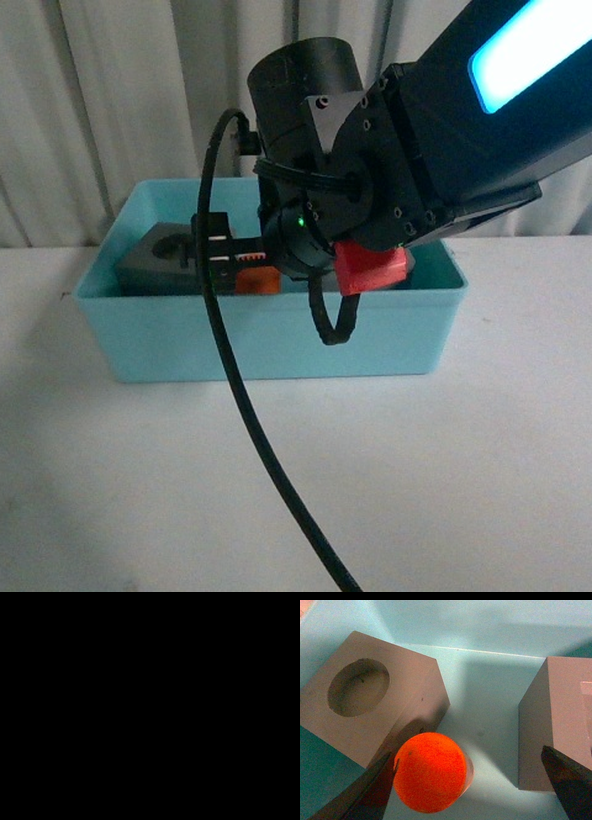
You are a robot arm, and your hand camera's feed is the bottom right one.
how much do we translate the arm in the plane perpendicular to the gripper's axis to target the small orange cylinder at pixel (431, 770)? Move 1.7 cm left and 1.7 cm down.
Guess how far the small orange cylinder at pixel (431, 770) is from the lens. Maybe 11.1 cm.
